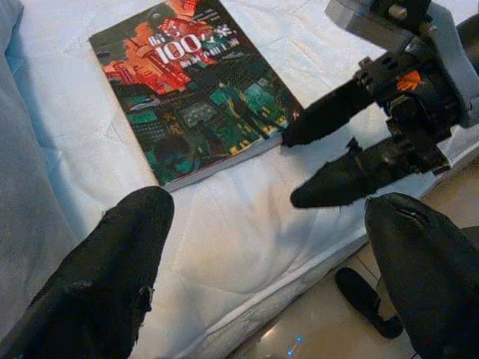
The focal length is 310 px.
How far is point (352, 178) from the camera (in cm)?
17.0
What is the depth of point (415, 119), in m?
0.16
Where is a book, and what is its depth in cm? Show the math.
Pixel: (205, 104)
Edge pixels: (127, 118), (260, 53)
Span in the image = √((260 - 127)² + (118 - 53)²) = 148 px
Actual span ≈ 14.1 cm
Depth = focal length × actual span / span in the image = 310 × 14.1 / 148 = 29.5 cm
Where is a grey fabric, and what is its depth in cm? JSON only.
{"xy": [37, 239], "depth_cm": 17.3}
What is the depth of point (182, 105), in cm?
27.9
